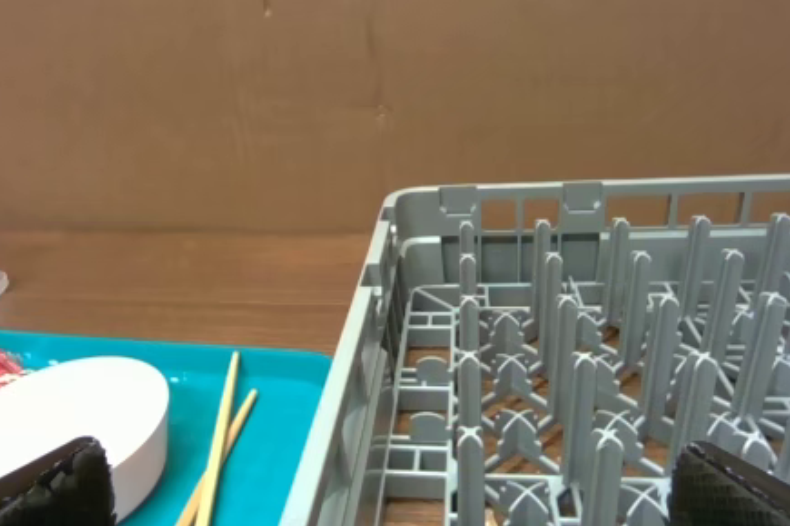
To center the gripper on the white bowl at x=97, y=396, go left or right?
Left.
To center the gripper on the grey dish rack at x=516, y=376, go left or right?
Right.
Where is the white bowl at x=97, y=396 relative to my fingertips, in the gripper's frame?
Measured from the fingertips in the gripper's own frame, the white bowl at x=97, y=396 lies 176 mm to the left, 152 mm down and 212 mm forward.
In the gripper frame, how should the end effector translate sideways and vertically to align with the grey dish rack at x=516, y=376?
Shift 78 mm to the right and 150 mm down.
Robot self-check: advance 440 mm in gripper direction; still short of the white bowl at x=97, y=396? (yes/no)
No
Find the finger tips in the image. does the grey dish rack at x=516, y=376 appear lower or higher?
In the image, the grey dish rack at x=516, y=376 appears higher than the finger tips.
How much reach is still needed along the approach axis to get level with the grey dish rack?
231 mm in the pointing direction.
